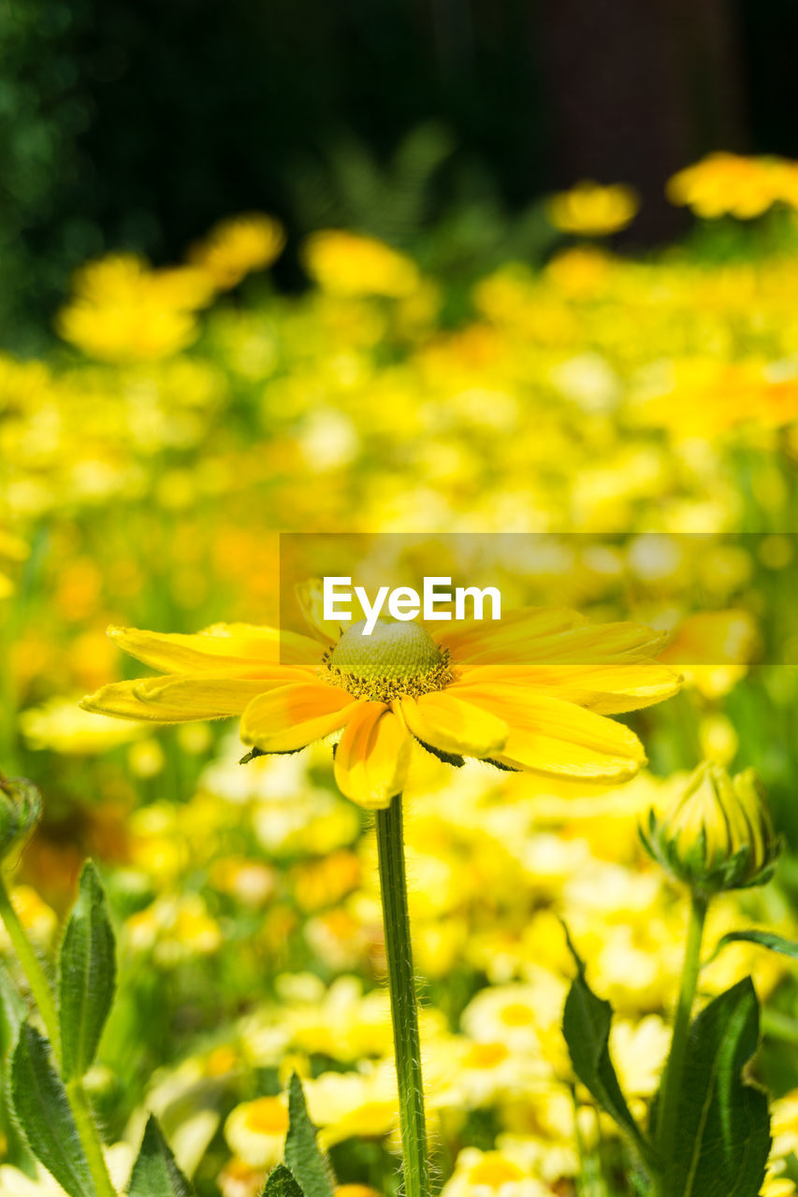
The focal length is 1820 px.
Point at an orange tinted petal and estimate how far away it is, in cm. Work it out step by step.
Position in the image: (558, 735)
Endpoints: (460, 689), (643, 764)
Apparent span = sqrt((643 - 460)^2 + (764 - 689)^2) = 198 px
Real span: about 2.9 cm
Distance = focal length * real span / apparent span = 1820 * 2.9 / 198 = 26.7 cm
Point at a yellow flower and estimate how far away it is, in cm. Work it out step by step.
Position in the image: (413, 695)
Endpoints: (86, 699), (666, 695)
Apparent span = sqrt((666 - 86)^2 + (699 - 695)^2) = 580 px
Real span: about 9.0 cm
Distance = focal length * real span / apparent span = 1820 * 9.0 / 580 = 28.2 cm
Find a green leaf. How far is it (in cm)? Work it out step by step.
Position in the image: (596, 1052)
Endpoints: (567, 932), (648, 1162)
Apparent span = sqrt((648 - 567)^2 + (1162 - 932)^2) = 244 px
Real span: about 3.9 cm
Distance = focal length * real span / apparent span = 1820 * 3.9 / 244 = 29.1 cm
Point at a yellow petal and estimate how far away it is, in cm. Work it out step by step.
Position in the image: (553, 640)
Endpoints: (440, 641), (665, 640)
Apparent span = sqrt((665 - 440)^2 + (641 - 640)^2) = 225 px
Real span: about 3.7 cm
Distance = focal length * real span / apparent span = 1820 * 3.7 / 225 = 29.9 cm
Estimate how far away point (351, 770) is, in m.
0.266
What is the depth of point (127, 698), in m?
0.277
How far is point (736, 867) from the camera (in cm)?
31.7
